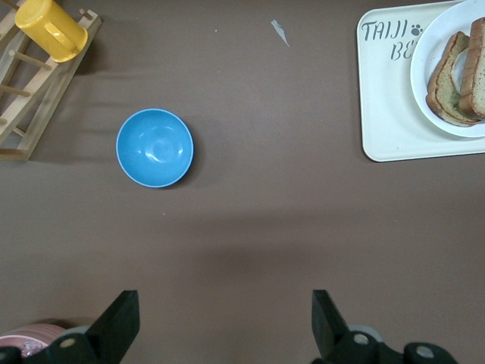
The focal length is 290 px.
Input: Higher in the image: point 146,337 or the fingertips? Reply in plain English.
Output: The fingertips are higher in the image.
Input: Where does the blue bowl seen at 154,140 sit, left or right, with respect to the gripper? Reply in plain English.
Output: Pretty sure it's left.
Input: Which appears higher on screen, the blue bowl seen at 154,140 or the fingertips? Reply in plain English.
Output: The blue bowl seen at 154,140 is higher in the picture.
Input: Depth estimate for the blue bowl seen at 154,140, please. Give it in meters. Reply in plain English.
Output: It's 0.537m away.
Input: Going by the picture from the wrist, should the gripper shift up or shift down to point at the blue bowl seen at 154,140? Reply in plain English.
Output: Move up in the image.
